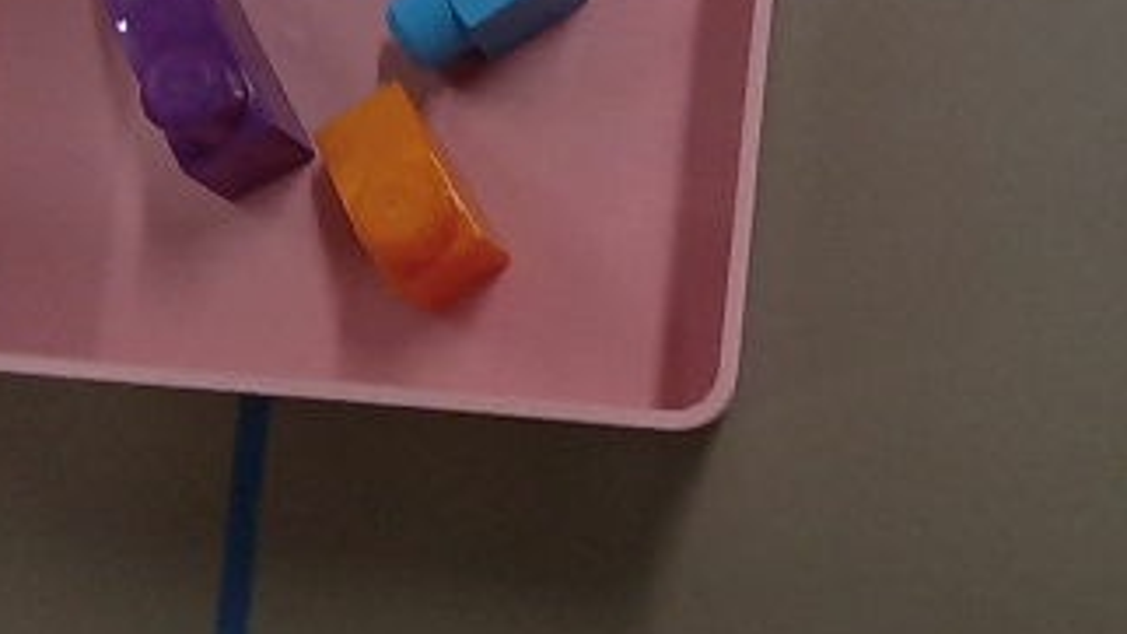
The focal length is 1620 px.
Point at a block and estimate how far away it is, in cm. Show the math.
Pixel: (414, 218)
Edge pixels: (350, 115), (465, 295)
Span in pixels = √((465 - 350)² + (295 - 115)²) = 214 px
Real span ≈ 6.4 cm
Depth = focal length · real span / span in pixels = 1620 · 6.4 / 214 = 48.4 cm
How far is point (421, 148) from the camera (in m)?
0.471
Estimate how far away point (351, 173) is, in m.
0.475
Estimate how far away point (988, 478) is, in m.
0.471
